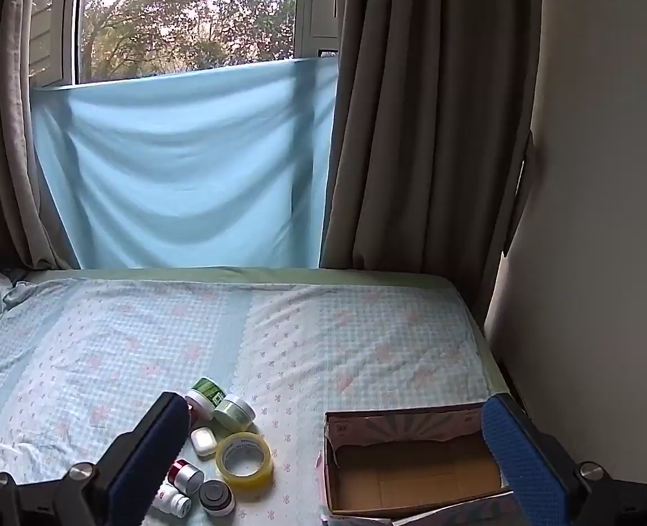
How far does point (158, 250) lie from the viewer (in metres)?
1.265

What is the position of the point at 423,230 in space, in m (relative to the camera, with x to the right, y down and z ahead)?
(0.304, -0.103, 1.031)

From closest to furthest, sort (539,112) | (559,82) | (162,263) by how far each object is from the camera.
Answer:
(559,82) → (539,112) → (162,263)

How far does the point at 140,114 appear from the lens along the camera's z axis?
39.94 inches

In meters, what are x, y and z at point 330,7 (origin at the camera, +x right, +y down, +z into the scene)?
(0.015, -0.804, 0.867)

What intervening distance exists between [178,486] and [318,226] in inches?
38.06

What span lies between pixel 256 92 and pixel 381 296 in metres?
0.747

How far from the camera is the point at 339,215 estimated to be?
1.009m

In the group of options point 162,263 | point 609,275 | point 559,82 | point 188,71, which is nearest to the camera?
point 609,275

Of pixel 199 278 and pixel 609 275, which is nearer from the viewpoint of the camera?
pixel 609 275

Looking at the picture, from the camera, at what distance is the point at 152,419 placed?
0.089 meters

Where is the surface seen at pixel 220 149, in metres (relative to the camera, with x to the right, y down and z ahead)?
(-0.345, -0.388, 1.093)

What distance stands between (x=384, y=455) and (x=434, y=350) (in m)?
0.302

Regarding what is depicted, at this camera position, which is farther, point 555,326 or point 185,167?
point 185,167

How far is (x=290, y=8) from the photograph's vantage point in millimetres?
896

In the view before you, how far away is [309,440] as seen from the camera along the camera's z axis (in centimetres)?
56.5

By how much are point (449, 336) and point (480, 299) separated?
0.323 m

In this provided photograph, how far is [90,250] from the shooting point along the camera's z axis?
126.0cm

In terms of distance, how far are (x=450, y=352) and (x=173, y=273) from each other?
826mm

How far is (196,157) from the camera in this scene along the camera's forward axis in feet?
3.616

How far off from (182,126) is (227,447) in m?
0.996

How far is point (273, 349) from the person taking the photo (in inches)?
30.03

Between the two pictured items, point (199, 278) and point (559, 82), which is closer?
point (559, 82)
